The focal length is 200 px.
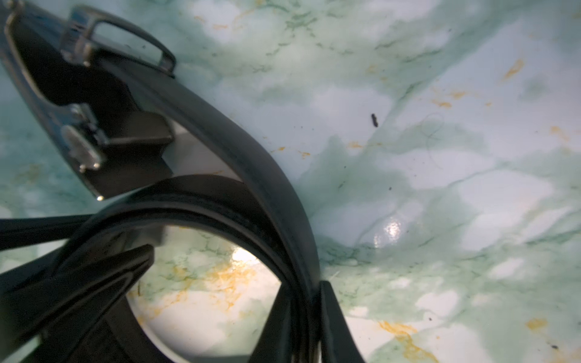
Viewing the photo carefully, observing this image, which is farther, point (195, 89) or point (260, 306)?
point (260, 306)

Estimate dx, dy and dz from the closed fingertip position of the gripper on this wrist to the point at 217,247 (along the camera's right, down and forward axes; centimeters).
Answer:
(-5.0, -1.3, 2.3)

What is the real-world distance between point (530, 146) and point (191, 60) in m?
0.163

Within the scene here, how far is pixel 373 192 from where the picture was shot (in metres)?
0.102

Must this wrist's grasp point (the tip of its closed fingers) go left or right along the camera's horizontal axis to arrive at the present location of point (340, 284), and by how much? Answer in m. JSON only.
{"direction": "right", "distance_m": 0.021}

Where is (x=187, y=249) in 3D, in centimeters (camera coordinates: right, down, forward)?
(-6.8, 4.0, 12.0)

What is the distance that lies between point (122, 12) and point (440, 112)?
0.157m

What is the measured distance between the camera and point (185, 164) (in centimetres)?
11.0

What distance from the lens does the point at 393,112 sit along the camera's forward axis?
0.094 metres

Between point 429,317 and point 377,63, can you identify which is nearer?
point 377,63

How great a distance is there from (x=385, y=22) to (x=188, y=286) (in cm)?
16.9

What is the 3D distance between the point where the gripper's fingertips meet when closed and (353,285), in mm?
34

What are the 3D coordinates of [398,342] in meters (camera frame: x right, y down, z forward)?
(0.056, 0.089, 0.118)

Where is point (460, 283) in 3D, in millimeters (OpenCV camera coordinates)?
(83, 52, 107)

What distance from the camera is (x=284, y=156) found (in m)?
0.103

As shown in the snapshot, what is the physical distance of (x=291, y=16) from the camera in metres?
0.091

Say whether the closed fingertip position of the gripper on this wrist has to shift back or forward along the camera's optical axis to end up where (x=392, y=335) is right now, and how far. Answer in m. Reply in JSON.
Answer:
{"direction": "forward", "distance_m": 0.022}

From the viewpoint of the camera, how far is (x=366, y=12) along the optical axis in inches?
3.46

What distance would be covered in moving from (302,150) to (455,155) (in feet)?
0.236

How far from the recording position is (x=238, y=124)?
0.103 m

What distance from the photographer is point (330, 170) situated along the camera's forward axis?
103 millimetres

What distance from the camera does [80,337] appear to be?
86 mm

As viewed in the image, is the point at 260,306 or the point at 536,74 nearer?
the point at 536,74

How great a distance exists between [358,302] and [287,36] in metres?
0.134
